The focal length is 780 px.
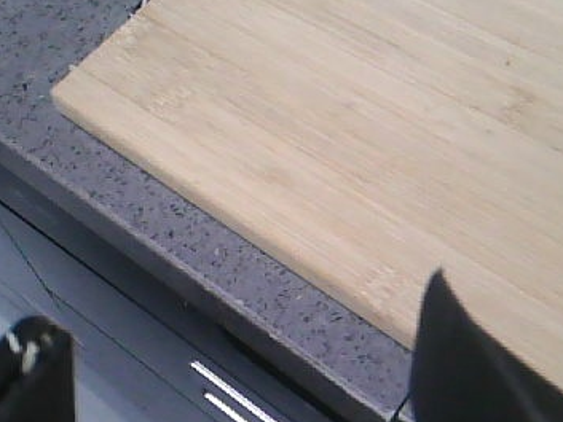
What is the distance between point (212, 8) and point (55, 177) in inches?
4.68

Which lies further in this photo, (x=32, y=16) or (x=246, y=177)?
(x=32, y=16)

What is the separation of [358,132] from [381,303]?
82mm

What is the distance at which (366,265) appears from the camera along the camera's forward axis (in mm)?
327

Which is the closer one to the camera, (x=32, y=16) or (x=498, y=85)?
(x=498, y=85)

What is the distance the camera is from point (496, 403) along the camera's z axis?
8.8 centimetres

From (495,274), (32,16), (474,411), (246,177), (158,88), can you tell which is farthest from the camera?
(32,16)

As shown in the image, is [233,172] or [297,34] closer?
[233,172]

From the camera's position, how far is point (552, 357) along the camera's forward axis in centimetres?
30.7

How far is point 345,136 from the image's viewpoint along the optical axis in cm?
35.8

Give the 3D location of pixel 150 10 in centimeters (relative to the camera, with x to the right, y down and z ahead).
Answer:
(-6.8, -10.5, 40.0)

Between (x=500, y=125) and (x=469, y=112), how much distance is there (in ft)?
0.047

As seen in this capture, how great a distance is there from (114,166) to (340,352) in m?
0.138

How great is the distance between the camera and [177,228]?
1.162ft

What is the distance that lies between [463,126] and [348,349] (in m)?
0.113

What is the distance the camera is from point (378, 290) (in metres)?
0.321

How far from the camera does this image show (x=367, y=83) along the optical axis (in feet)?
1.221

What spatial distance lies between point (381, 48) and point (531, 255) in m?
0.122

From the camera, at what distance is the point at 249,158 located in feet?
1.160

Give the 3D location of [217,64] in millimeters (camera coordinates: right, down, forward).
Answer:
(-31, -72, 380)

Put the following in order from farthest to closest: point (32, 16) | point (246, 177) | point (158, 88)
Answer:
point (32, 16)
point (158, 88)
point (246, 177)

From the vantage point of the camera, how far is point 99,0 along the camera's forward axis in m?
0.426

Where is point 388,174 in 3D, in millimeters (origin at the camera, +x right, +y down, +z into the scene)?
(46, -16, 347)
